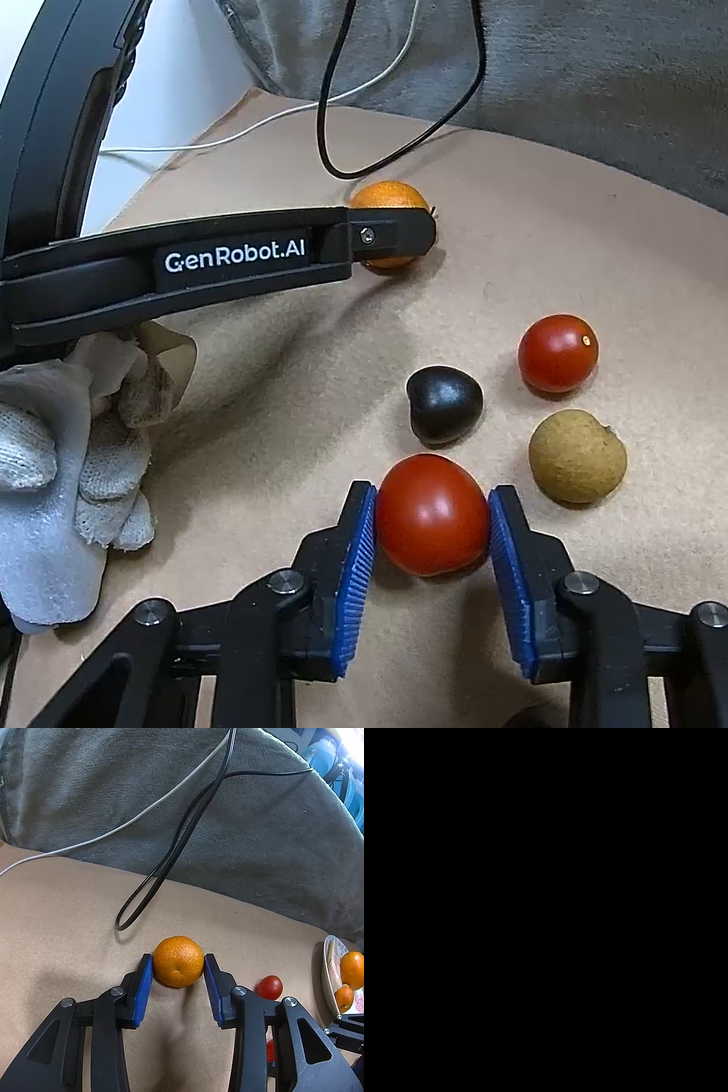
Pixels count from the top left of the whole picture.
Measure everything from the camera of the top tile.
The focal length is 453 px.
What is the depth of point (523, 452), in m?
0.134
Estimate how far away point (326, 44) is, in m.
0.232
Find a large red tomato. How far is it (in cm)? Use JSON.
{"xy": [432, 515], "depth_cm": 10.6}
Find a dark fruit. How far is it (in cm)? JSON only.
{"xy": [443, 403], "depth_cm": 13.1}
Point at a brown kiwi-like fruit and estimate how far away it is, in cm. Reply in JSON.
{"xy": [576, 456], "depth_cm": 10.9}
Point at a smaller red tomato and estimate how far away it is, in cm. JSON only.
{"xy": [557, 354], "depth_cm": 12.8}
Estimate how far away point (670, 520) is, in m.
0.113
